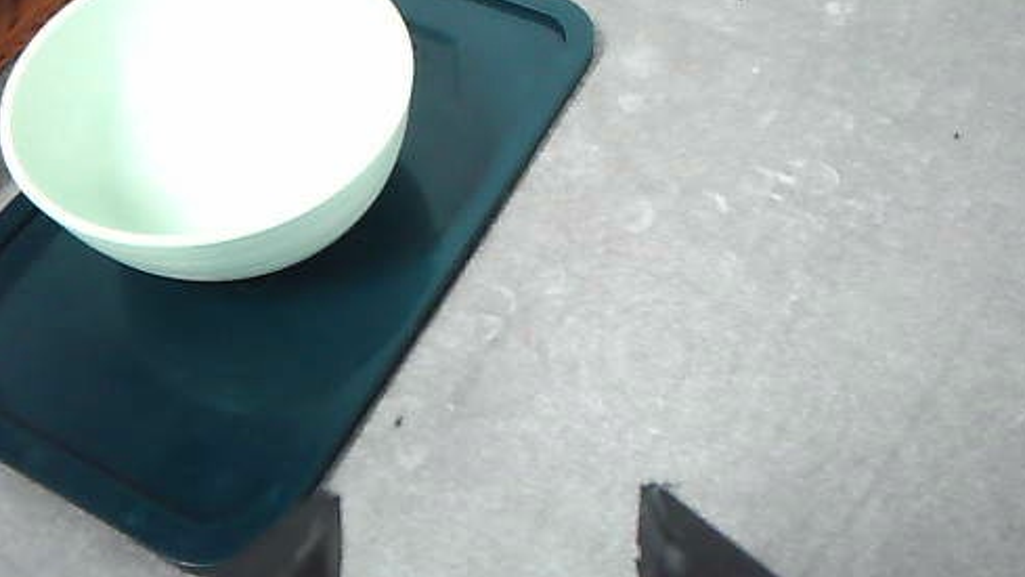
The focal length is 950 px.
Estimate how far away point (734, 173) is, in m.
0.360
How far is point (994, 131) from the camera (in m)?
0.366
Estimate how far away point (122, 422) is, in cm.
30.9
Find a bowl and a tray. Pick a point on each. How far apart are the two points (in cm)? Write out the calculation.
Bowl: at (204, 120), depth ≈ 35.9 cm
Tray: at (185, 410), depth ≈ 31.1 cm
Gap in the image plane ≈ 10.4 cm
Depth gap = 35.9 - 31.1 = 4.8 cm
Total distance = sqrt(gap in the image plane^2 + depth gap^2) = sqrt(10.4^2 + 4.8^2) = 11.5 cm
